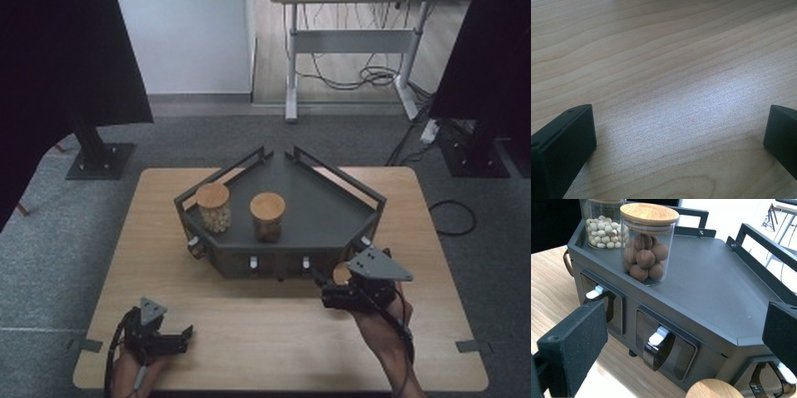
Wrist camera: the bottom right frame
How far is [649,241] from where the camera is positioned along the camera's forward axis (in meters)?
0.18

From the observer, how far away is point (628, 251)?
0.20m

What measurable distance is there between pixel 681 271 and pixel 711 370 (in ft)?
0.45

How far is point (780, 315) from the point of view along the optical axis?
82mm

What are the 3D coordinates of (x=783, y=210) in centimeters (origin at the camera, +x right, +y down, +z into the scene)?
(83.9, -62.3, 124.1)

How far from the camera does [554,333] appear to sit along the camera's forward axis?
2.55 inches

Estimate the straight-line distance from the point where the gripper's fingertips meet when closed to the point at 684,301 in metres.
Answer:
0.09

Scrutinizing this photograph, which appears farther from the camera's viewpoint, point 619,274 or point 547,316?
point 547,316

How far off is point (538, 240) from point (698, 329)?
1328mm

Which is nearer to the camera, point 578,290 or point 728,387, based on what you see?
point 728,387

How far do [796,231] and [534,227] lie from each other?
90.22 inches

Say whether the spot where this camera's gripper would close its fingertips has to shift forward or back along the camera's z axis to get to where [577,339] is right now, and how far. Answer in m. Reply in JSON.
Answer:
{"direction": "back", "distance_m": 0.044}

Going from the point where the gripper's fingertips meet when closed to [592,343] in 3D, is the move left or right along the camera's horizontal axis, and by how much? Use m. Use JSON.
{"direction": "left", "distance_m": 0.044}

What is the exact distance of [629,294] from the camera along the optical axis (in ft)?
0.65

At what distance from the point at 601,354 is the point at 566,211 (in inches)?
49.99

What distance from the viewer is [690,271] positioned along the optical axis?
25.9 cm

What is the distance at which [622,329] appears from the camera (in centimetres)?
23.5

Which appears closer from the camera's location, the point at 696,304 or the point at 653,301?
the point at 653,301

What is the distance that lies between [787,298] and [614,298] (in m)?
0.21

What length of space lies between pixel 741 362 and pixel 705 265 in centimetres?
16.1

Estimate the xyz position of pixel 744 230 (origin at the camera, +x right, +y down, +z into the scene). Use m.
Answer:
(0.140, -0.120, 0.311)

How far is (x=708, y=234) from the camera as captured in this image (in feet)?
1.24

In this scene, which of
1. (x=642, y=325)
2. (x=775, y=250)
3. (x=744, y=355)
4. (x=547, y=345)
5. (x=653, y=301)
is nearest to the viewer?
(x=547, y=345)

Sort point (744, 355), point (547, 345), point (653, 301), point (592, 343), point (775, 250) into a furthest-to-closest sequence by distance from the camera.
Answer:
point (775, 250)
point (653, 301)
point (744, 355)
point (592, 343)
point (547, 345)

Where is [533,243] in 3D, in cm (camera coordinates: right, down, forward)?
(-79.8, -33.7, 111.9)

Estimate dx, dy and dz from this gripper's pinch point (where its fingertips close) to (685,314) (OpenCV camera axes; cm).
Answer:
(0.7, 0.8, 4.8)

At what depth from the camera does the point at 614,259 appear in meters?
0.26
